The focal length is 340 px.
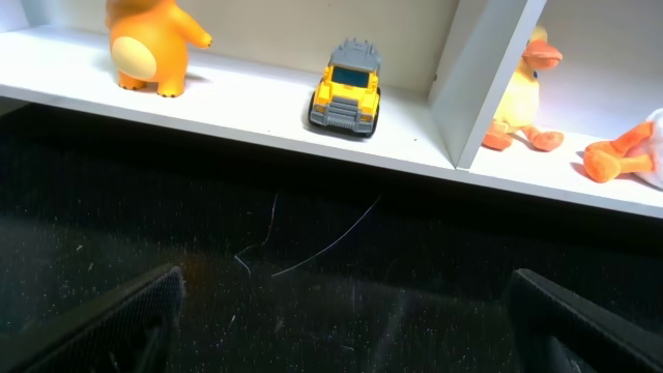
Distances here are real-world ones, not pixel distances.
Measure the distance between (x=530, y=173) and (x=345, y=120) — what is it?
178 mm

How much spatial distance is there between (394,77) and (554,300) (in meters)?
0.41

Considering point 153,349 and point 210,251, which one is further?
point 210,251

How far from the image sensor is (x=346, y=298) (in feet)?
0.93

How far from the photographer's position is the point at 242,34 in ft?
1.42

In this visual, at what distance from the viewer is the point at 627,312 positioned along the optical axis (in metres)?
0.32

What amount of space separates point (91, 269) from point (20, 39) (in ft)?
1.05

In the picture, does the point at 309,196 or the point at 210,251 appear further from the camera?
the point at 309,196

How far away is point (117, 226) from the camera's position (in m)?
0.31

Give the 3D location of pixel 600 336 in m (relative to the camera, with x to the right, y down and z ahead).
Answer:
(0.054, 0.029, 0.065)

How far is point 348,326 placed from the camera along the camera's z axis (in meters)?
0.26

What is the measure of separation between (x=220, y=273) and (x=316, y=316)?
89mm

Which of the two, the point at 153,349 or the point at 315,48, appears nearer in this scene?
the point at 153,349

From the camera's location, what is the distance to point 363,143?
1.013 ft

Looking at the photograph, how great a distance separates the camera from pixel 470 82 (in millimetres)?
300

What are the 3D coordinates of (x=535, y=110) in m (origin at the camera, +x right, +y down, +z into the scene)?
(0.224, -0.082, 0.353)

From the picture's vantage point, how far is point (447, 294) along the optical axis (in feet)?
0.99

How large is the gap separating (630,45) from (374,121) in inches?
13.38

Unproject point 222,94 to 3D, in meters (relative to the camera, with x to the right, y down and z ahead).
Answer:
(-0.105, -0.096, 0.347)

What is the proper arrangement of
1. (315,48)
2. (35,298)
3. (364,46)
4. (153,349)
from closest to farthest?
(153,349)
(35,298)
(364,46)
(315,48)

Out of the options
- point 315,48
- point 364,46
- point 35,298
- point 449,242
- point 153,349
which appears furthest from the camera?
point 315,48

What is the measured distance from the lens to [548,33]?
384 millimetres

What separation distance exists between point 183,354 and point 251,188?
0.663 ft
